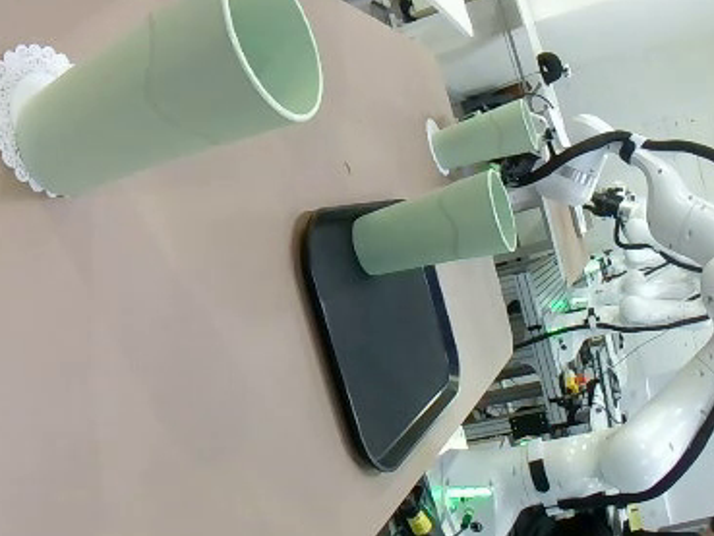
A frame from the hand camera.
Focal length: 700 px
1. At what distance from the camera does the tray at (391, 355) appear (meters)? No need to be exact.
0.75 m
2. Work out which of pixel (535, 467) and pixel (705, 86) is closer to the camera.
Pixel (535, 467)
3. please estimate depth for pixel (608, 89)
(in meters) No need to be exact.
4.96 m
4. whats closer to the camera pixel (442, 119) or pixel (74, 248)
Pixel (74, 248)
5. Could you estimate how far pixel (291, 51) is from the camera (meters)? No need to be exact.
0.36 m
